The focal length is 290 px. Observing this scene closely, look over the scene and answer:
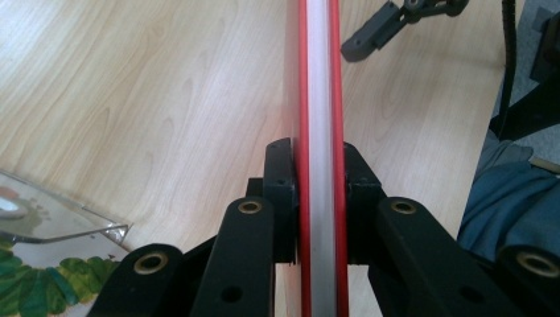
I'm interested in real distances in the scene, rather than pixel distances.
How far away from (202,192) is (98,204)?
10.4 centimetres

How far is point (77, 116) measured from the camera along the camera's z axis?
0.300 metres

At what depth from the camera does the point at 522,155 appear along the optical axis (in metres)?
0.406

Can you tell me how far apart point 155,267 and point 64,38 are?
0.362m

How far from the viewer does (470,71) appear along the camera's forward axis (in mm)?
366

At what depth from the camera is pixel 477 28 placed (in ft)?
1.240

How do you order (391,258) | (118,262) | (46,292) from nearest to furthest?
(391,258) < (46,292) < (118,262)

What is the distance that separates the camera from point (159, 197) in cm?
29.6

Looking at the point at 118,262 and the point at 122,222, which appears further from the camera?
the point at 122,222

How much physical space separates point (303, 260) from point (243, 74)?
0.287 meters

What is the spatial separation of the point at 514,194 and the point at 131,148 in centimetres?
44.1

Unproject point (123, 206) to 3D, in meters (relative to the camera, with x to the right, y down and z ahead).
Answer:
(-0.160, 0.049, 0.291)

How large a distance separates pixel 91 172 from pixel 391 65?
361mm

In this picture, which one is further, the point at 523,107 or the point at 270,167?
the point at 523,107

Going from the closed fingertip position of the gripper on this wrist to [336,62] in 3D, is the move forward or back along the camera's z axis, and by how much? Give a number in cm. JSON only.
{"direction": "back", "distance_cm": 2.7}

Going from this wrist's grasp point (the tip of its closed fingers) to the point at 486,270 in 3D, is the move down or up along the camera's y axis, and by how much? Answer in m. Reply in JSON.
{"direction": "down", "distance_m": 0.023}

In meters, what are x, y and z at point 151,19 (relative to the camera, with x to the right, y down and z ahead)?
(-0.148, -0.160, 0.327)

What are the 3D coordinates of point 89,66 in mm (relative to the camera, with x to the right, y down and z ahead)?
(-208, -100, 310)

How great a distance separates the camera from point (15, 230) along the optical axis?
0.157 meters

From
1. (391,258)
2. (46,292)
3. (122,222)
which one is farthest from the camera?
(122,222)

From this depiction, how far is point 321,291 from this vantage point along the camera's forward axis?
73mm

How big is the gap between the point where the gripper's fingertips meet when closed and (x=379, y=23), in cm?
11.0

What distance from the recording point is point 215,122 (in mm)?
317

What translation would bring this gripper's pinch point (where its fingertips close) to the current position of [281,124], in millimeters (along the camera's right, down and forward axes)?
(-8, -40, 213)

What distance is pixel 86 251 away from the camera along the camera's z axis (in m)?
0.246

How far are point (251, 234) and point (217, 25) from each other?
329 millimetres
